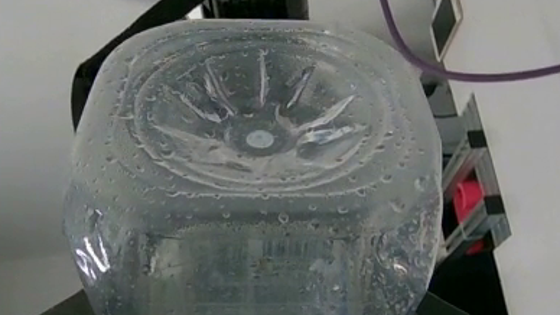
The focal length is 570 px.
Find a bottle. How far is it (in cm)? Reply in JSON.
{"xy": [253, 201], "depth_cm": 7.9}
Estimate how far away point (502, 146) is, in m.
0.81
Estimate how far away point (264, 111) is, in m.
0.10
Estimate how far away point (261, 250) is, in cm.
8.1
